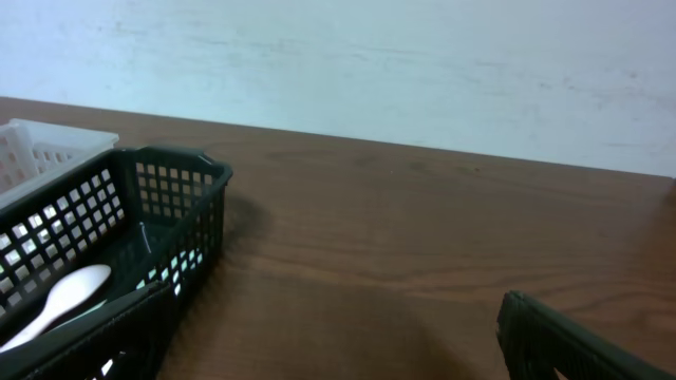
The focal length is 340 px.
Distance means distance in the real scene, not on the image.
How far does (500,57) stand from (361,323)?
1.440 ft

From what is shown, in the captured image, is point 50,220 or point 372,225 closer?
point 50,220

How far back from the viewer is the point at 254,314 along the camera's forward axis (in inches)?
11.31

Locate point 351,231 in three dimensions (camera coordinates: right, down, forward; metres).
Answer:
(0.019, 0.049, 0.391)

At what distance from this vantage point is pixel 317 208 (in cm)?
42.4

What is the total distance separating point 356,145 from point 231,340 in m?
0.40

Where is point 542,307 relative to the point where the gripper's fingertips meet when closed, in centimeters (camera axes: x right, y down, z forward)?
(4.9, -0.7, -1.5)

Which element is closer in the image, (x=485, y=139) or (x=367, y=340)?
(x=367, y=340)

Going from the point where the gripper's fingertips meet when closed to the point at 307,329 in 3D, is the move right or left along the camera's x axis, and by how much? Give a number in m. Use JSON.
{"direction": "left", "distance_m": 0.022}

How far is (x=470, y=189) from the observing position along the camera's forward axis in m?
0.50

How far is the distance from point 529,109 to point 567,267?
0.922ft

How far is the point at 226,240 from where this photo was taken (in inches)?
14.22

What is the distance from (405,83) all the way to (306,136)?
188 mm

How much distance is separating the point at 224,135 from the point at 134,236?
0.893ft

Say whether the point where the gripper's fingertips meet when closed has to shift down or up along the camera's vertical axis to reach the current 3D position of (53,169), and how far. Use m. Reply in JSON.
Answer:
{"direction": "up", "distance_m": 0.051}

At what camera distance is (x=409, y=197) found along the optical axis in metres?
0.46

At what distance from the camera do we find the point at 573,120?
0.55 meters

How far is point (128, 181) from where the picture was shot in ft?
1.10

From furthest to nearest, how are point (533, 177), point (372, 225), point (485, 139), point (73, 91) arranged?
1. point (73, 91)
2. point (485, 139)
3. point (533, 177)
4. point (372, 225)

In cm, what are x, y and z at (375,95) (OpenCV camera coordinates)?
(6.6, -15.2, 55.8)

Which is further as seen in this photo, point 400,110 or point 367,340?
point 400,110

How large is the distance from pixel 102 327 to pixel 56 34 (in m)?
0.71

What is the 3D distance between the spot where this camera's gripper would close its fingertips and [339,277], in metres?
0.24

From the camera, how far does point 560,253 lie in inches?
15.33

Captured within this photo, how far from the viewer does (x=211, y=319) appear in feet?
0.92

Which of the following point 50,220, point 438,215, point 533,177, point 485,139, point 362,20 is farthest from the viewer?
point 485,139

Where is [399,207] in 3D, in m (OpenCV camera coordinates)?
(0.083, 0.024, 0.442)
